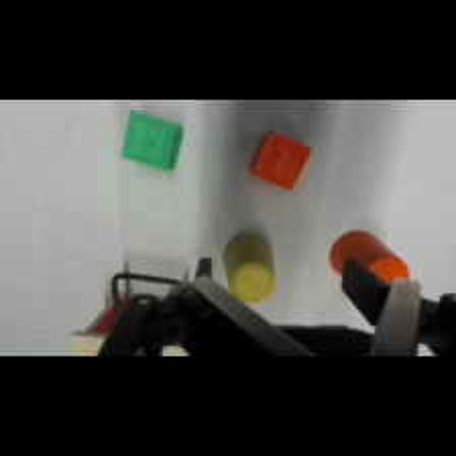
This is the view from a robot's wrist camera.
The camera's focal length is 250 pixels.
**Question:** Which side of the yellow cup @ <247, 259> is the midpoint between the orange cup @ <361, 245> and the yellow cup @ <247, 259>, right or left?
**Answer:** right

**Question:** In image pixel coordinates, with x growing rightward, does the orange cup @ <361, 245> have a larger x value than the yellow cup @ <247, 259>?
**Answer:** yes

